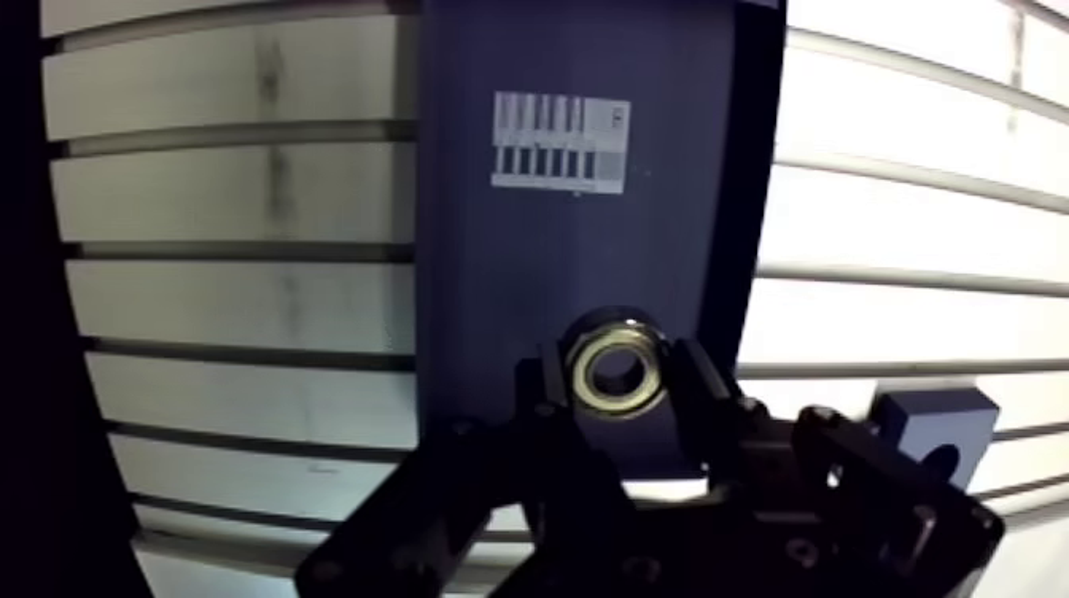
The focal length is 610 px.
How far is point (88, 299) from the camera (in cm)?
24.8
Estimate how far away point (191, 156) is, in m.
0.226
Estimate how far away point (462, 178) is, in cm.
22.6
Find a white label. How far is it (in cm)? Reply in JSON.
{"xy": [559, 131], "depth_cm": 22.0}
